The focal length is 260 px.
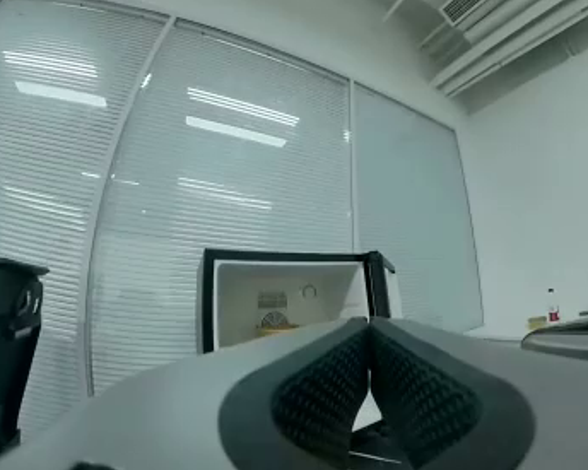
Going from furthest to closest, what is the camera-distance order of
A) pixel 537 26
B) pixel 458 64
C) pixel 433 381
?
pixel 458 64 → pixel 537 26 → pixel 433 381

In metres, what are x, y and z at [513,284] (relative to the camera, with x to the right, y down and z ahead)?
(1.461, 0.410, 1.378)

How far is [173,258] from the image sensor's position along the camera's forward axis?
98.8 centimetres

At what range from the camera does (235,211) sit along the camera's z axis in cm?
108.6

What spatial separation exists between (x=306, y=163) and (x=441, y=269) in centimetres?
105.3

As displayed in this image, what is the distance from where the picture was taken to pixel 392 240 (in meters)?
1.339

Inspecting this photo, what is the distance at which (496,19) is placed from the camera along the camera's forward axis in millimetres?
1038

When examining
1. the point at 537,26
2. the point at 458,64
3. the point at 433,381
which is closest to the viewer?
the point at 433,381

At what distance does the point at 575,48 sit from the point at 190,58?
2.623 meters

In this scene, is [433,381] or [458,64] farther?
[458,64]

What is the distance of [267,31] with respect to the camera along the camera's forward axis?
122.7 cm

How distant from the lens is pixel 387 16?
144.7 cm

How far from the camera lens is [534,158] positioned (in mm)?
1264

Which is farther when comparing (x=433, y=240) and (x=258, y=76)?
(x=433, y=240)

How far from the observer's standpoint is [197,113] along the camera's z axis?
1.077m

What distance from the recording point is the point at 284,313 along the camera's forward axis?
2.607ft

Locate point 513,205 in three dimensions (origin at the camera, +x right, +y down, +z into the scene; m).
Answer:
(1.542, -0.155, 1.408)

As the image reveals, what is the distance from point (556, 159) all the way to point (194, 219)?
217.1 cm

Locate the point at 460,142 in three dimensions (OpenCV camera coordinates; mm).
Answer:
(1341, -735, 1717)

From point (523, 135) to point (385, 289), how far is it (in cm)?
180.6

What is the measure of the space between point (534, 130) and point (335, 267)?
1.882 meters

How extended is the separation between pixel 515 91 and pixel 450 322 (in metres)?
1.895

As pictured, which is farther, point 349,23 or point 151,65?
point 349,23
